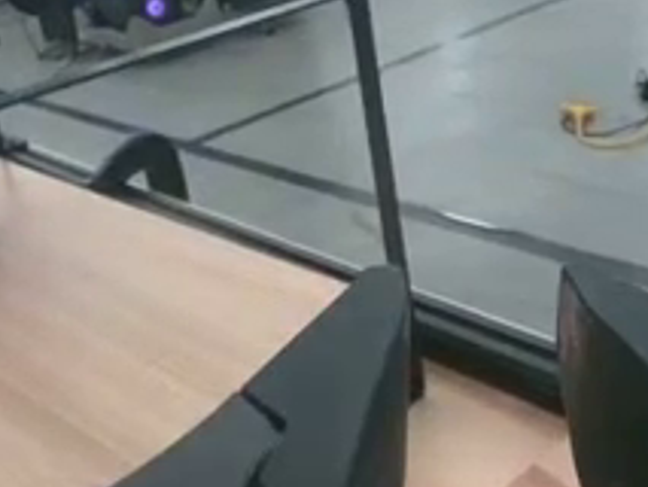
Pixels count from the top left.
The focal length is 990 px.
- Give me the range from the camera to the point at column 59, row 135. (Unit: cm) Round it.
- Approximately 391 centimeters.
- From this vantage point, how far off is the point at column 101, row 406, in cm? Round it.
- Around 39 centimeters.
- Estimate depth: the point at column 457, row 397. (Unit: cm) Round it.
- Estimated at 44 centimeters.
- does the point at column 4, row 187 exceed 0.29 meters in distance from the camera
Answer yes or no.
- yes
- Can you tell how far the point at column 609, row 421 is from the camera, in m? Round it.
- It's about 0.09 meters away.
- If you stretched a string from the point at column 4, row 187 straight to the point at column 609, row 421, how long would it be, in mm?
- Somewhere around 626 millimeters.
